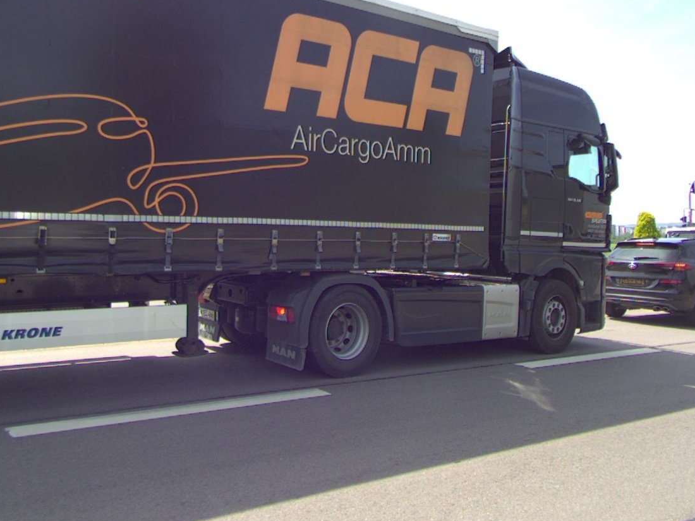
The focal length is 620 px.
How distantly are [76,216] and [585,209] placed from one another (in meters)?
7.23

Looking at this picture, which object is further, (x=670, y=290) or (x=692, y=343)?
(x=670, y=290)

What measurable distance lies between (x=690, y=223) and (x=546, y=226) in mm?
27547

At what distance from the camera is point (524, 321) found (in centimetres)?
874

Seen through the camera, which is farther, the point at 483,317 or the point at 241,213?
the point at 483,317

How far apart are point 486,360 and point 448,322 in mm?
794

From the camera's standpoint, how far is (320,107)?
20.9 feet

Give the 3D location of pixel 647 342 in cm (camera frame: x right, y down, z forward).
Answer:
(437, 115, 1003)

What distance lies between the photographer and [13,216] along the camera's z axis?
4591mm

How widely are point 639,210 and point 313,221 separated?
215 ft

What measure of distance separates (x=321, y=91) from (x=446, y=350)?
376 cm

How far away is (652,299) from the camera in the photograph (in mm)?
13020

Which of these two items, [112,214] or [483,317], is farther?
[483,317]

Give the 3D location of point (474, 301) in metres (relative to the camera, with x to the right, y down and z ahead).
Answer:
(1.55, 0.48, 8.15)

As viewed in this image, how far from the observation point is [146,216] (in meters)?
5.23

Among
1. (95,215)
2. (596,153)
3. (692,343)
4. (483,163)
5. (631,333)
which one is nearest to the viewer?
(95,215)

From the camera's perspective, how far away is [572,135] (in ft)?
30.3

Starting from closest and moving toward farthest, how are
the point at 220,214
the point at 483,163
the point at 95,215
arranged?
the point at 95,215, the point at 220,214, the point at 483,163

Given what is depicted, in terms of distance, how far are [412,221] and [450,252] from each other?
69 centimetres

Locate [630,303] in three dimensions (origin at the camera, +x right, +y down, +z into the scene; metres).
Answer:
(5.72, 0.82, 13.88)

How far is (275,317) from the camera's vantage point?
6421mm

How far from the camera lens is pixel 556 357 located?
27.7 feet

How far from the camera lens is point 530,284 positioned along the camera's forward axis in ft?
28.4
